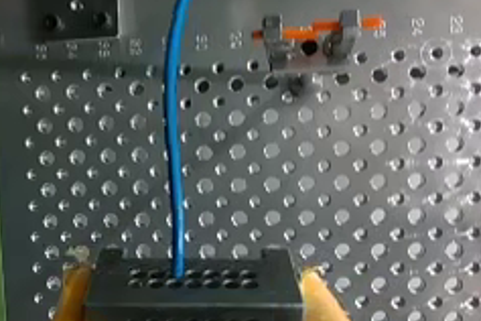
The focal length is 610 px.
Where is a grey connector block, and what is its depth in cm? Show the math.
Pixel: (191, 289)
Endpoints: (86, 301), (301, 301)
Size in pixels = 301 - 86 = 215 px
Physical size ≈ 4.0 cm
Depth = focal length · physical size / size in pixels = 610 · 4.0 / 215 = 11.3 cm
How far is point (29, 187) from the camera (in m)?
0.386
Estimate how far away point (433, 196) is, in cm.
34.9
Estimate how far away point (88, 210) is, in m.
0.381
